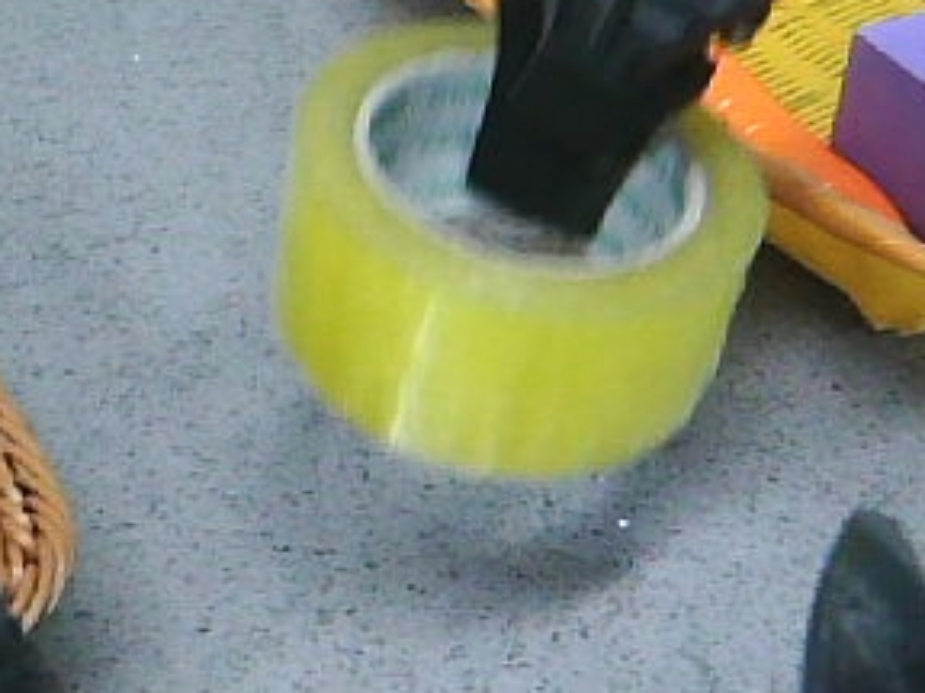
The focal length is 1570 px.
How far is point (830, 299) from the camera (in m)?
0.509
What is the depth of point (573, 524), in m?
0.434
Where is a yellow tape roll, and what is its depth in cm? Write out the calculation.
Pixel: (496, 351)
Opposite edges: (291, 186), (725, 335)
Apparent size = sqrt((725 - 291)^2 + (335 - 186)^2) = 459 px
Physical size ≈ 10.2 cm
Depth = focal length * physical size / apparent size = 1570 * 10.2 / 459 = 34.9 cm
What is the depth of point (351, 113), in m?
0.361
